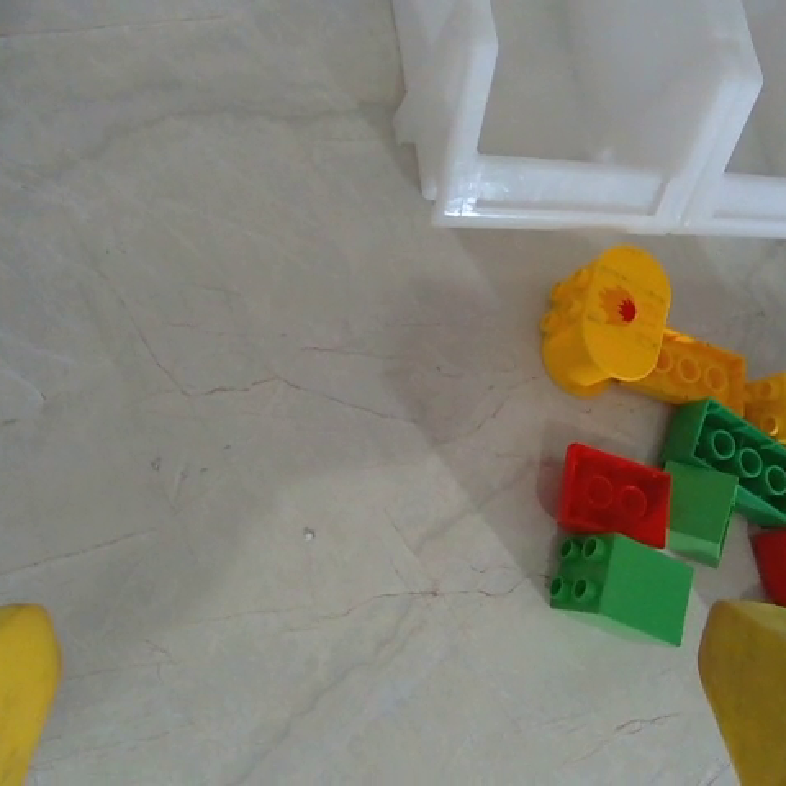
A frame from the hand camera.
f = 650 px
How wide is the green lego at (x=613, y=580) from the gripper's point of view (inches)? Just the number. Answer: 1.3
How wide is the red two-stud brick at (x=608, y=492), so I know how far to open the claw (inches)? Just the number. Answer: 1.2
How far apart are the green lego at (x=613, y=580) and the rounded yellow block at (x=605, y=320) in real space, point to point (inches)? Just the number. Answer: 4.1
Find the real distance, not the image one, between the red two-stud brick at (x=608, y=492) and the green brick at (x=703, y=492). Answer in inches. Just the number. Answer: 1.8
